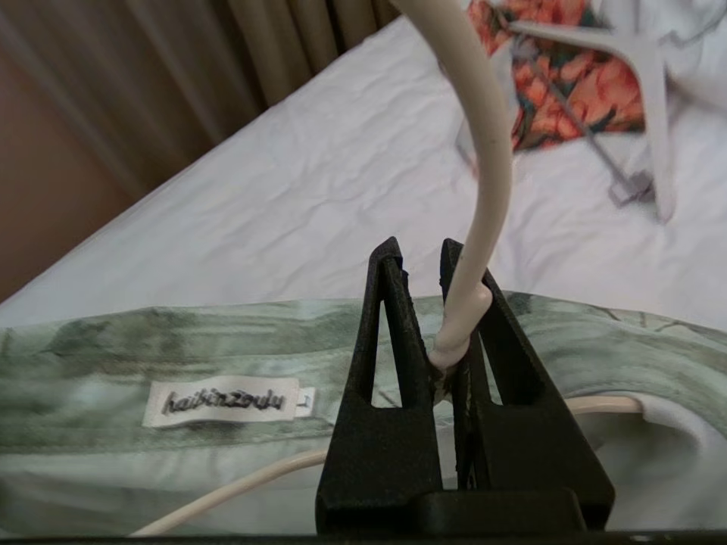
the depth at the point at [244, 94]? 166 centimetres
Estimate how far from the lens the point at [260, 28] is. 141 centimetres
the camera and the point at [616, 255] less than 100 centimetres apart? True or false? true
Between the point at [525, 237] and the point at [234, 86], which is nearer the lens? the point at [525, 237]
Taking 140 centimetres as the threshold, is the point at [722, 151] beyond it from the camera? True or false? false
What distance separates the point at [162, 101] from the camera? 153 centimetres
